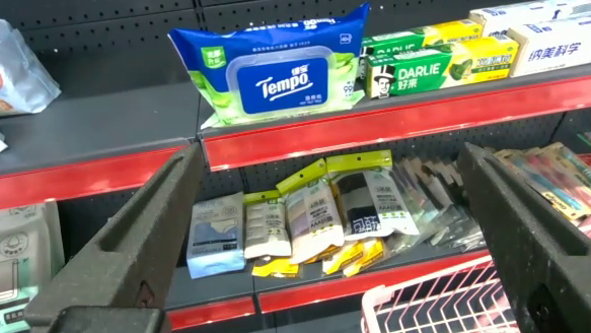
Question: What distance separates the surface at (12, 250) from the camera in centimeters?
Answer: ~69.4 centimeters

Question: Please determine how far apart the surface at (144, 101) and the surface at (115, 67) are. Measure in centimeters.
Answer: ~14.3 centimeters

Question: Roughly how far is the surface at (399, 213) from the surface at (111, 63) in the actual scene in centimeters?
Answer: ~59.2 centimeters

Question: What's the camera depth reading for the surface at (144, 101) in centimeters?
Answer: ~46.7 centimeters

